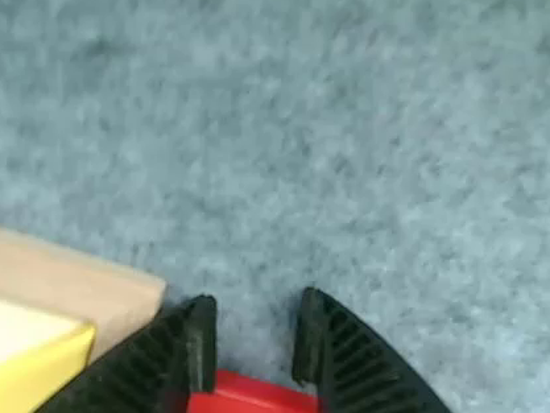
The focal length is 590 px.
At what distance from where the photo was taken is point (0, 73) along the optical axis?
0.364 ft

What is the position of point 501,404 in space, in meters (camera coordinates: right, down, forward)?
(0.047, 0.041, 0.126)

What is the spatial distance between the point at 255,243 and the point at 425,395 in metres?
0.04

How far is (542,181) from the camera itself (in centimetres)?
11.6

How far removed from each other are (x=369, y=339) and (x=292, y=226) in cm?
2.7

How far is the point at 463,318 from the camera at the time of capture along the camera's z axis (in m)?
0.12

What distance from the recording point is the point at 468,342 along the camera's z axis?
0.402 ft

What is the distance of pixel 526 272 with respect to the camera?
11.9 centimetres

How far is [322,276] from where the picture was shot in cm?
11.9

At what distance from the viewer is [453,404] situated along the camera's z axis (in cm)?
12.6

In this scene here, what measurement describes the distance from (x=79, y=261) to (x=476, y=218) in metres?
0.08

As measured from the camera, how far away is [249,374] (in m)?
0.12

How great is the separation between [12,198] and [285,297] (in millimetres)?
57

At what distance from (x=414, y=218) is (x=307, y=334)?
0.101 ft

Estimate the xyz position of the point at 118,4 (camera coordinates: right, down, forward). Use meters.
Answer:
(-0.029, -0.037, 0.109)

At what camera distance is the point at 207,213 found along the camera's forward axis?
0.12 meters

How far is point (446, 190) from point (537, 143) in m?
0.02

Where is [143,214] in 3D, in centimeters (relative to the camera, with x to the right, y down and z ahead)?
(-2.6, 0.2, 11.6)
